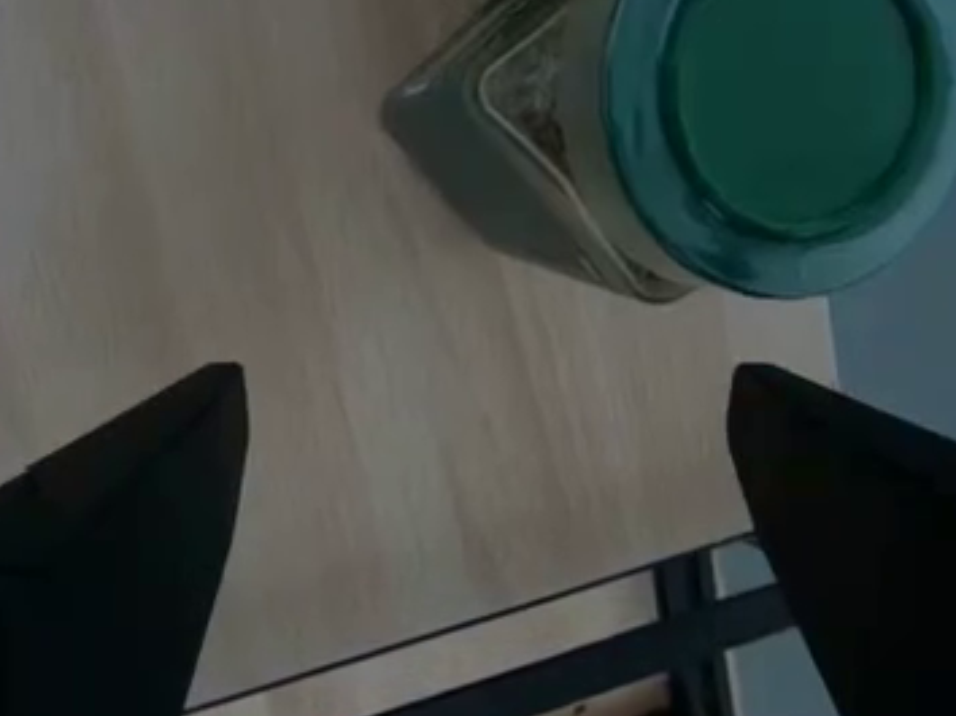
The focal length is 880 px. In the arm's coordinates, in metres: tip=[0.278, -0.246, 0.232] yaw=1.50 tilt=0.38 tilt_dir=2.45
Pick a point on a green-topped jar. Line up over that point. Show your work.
Green-topped jar: at (781, 82)
Where the gripper would land: (366, 320)
Error right in the image: about 0.022 m
Error up in the image: about 0.037 m
Image right, in the arm's axes = (cos(yaw), sin(yaw)) = (cos(1.50), sin(1.50)) = (0.071, 0.997)
Image up, in the arm's axes = (-sin(yaw), cos(yaw)) = (-0.997, 0.071)
Move = error right * image right + error up * image up = 0.022 * (0.071, 0.997) + 0.037 * (-0.997, 0.071) = (-0.035, 0.025) m
New position = tip + move = (0.278, -0.246) + (-0.035, 0.025) = (0.243, -0.221) m
Distance to move = sqrt((-0.035)^2 + 0.025^2) = 0.043 m
Lined up before moving (within 0.02 m)? 0.043 >= 0.02, so no
